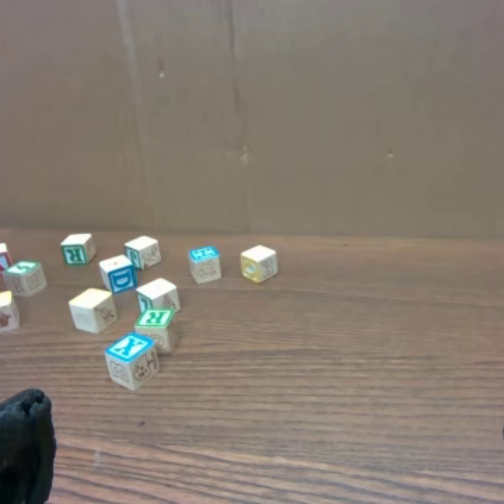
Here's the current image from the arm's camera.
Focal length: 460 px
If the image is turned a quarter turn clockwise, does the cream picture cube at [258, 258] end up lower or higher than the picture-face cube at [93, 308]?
lower
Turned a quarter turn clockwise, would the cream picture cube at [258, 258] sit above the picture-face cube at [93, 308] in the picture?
no
